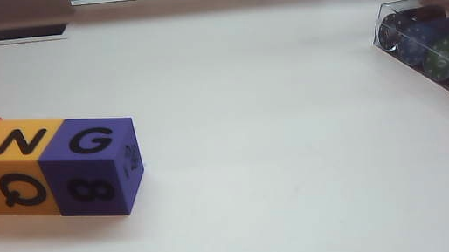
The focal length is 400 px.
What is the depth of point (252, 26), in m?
0.578
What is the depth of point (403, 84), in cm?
42.3
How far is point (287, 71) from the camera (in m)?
0.463
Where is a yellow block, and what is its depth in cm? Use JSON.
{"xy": [3, 165], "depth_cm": 28.3}
